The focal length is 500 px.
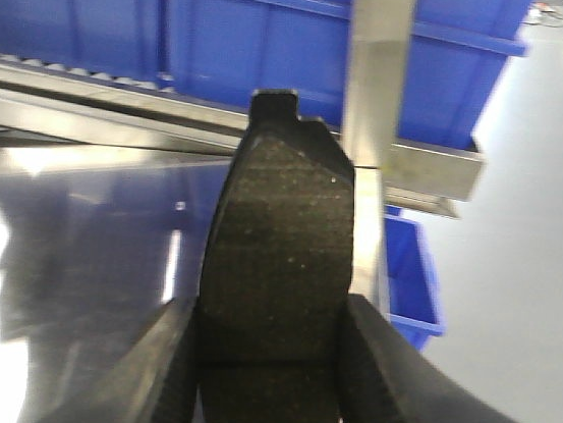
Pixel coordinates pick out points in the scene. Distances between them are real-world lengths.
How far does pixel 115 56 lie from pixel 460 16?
47.8cm

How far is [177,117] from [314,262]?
2.016ft

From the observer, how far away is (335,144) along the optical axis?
0.117 m

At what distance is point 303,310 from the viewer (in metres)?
0.113

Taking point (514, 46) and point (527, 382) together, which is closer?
point (514, 46)

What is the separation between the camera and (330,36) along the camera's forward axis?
648 millimetres

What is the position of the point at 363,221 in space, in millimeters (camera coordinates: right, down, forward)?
(89, 11, 549)

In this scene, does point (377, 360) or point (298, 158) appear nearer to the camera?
point (377, 360)

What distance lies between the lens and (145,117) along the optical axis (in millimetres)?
696

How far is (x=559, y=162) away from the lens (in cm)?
210.4

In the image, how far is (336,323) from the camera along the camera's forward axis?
115 mm

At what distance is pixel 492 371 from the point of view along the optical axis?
1284mm

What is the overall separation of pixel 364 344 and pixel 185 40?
2.145 ft

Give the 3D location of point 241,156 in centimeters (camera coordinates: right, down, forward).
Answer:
(-0.9, -1.2, 11.0)

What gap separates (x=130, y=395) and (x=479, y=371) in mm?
1361

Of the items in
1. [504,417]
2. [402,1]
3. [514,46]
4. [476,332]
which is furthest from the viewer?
[476,332]

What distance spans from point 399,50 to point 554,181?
170.6 cm

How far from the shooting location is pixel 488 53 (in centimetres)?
63.7

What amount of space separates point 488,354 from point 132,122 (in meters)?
1.094

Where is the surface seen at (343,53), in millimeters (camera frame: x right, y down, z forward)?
(80, -204, 658)

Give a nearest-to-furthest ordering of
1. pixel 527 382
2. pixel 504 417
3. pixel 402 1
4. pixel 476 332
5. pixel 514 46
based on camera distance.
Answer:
pixel 504 417, pixel 402 1, pixel 514 46, pixel 527 382, pixel 476 332

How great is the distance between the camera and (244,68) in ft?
2.267

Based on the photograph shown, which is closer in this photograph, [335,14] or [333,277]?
[333,277]
